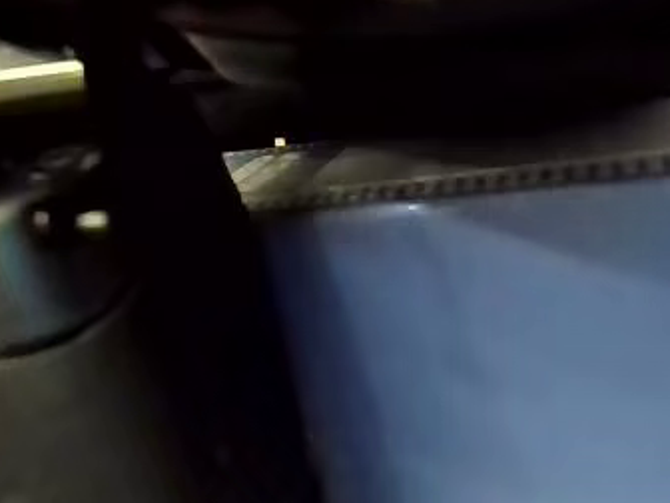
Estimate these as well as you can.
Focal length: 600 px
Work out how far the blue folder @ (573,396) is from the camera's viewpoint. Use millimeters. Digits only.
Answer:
70
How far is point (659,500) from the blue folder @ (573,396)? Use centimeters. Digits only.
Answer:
1.8
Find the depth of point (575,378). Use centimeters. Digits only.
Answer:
6.9
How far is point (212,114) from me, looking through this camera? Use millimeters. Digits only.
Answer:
80
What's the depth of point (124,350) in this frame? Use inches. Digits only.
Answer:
2.1
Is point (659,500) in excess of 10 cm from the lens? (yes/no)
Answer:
no
